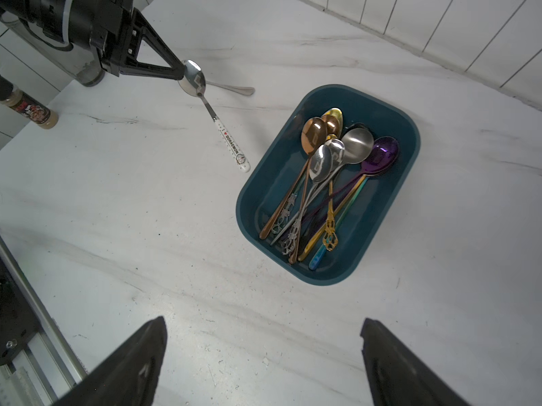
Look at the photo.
> Does the storage box near (244, 207) appear closer to the camera than the marble counter near (123, 211) in this picture? True or false?
True
> Say the depth of the surface at (351, 131). Round it. Write numbers in words.
Thirty-five centimetres
> the surface at (408, 41) further from lens than the surface at (62, 363)
True or false?
True
> What distance is the surface at (331, 361) from the camera at? Round it. Write numbers in words.
Twenty-nine centimetres
> Estimate the distance from the camera to the surface at (72, 195). Round it. Write numbers in words.
Forty centimetres
